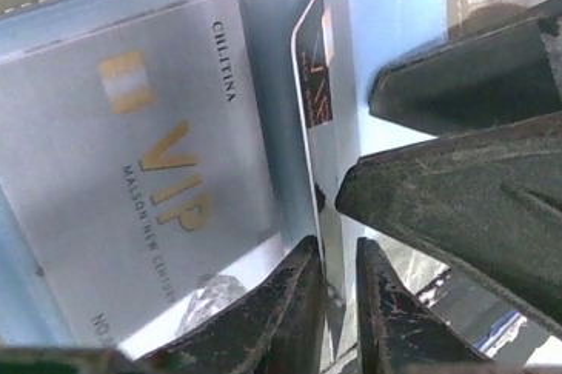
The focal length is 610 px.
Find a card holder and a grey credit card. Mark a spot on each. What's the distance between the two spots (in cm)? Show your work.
Card holder: pixel (77, 140), depth ≈ 11.3 cm
Grey credit card: pixel (117, 133), depth ≈ 11.8 cm
Offset in the image plane ≈ 0.6 cm
Depth offset = 11.8 - 11.3 = 0.5 cm
Distance = √(offset in the image plane² + depth offset²) = √(0.6² + 0.5²) = 0.8 cm
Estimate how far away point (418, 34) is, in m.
0.18
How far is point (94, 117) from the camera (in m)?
0.11
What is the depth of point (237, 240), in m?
0.15
